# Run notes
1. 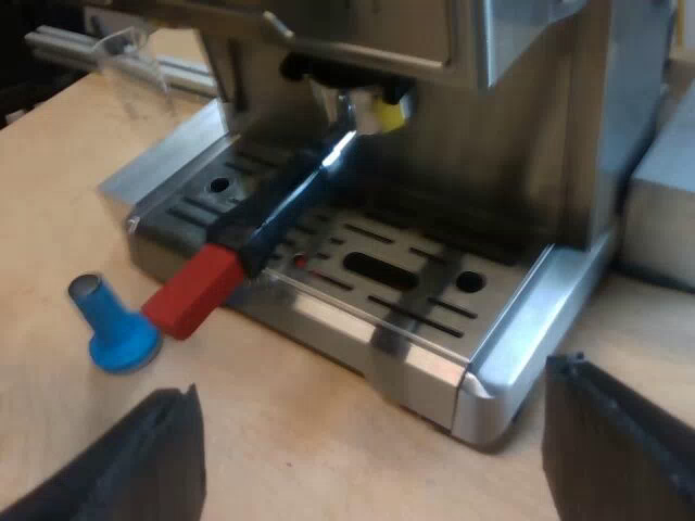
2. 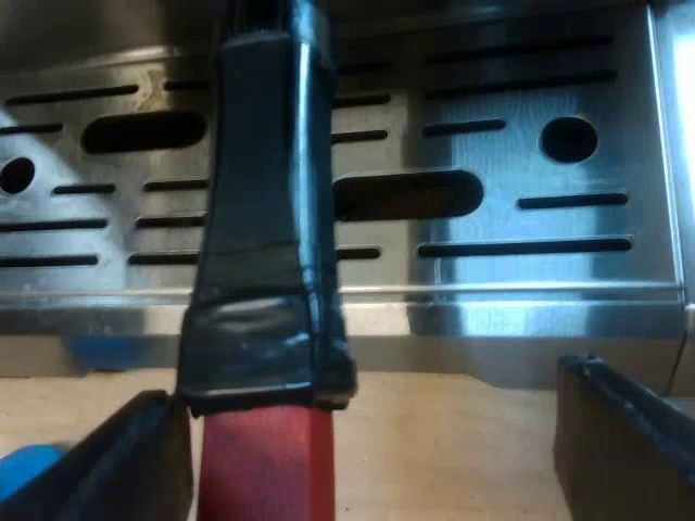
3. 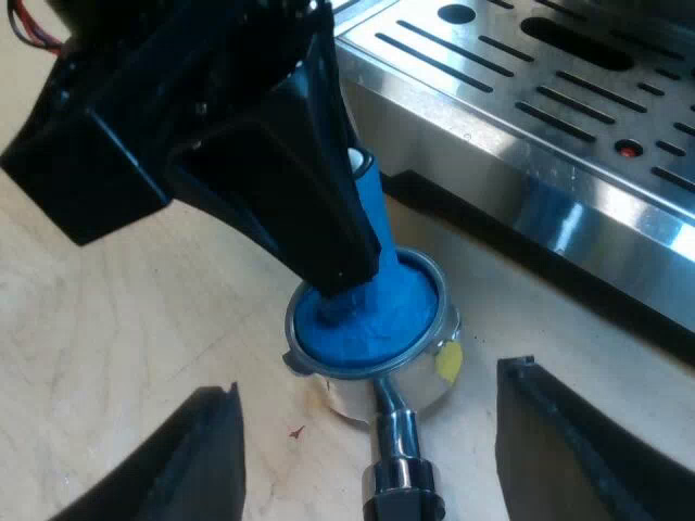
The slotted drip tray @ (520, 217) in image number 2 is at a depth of 215 millimetres.
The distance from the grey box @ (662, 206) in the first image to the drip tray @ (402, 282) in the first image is 166 millimetres.
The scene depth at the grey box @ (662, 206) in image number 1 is 410 millimetres.
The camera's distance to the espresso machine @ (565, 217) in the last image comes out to 255 millimetres.
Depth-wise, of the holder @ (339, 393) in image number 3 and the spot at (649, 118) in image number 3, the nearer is the holder @ (339, 393) in image number 3.
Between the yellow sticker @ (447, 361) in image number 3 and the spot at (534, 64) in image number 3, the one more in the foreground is the yellow sticker @ (447, 361) in image number 3.
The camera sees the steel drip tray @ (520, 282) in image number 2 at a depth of 207 millimetres.
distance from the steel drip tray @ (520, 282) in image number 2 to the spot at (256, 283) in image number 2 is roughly 116 millimetres
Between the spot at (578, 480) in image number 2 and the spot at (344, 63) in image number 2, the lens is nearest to the spot at (578, 480) in image number 2.
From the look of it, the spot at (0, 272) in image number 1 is 575 millimetres from the camera.
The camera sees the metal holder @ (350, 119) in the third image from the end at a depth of 356 millimetres.
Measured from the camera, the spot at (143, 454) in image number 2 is 95 millimetres away.
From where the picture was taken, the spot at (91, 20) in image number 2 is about 272 millimetres away.
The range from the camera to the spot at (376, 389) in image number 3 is 217 millimetres.
